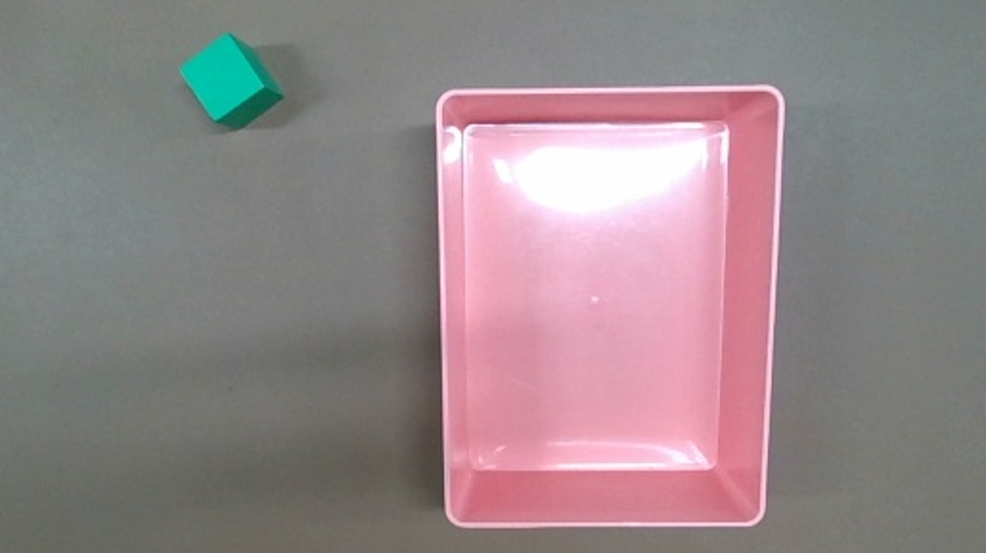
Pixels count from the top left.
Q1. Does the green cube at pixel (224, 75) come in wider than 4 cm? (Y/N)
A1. Y.

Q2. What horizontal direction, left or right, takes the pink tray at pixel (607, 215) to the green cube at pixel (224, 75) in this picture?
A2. Left.

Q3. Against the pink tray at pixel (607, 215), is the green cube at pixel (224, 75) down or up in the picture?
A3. Up.

